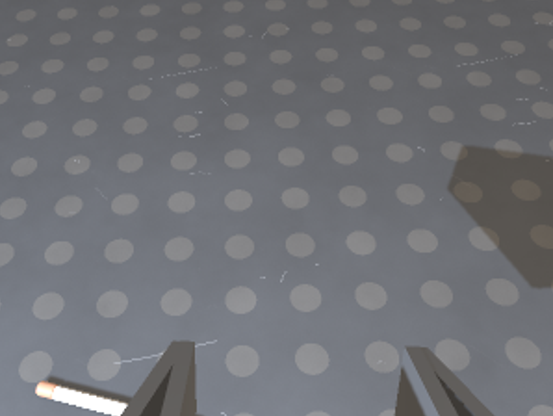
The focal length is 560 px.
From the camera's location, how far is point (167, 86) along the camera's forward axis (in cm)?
49.4

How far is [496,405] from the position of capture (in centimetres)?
32.3

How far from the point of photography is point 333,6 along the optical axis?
57.5 centimetres

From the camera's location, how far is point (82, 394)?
0.31 meters

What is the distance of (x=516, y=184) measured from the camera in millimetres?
430

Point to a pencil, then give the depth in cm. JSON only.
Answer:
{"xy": [101, 403], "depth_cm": 30.6}

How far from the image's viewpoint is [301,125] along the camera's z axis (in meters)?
0.47

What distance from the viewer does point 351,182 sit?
42.7cm
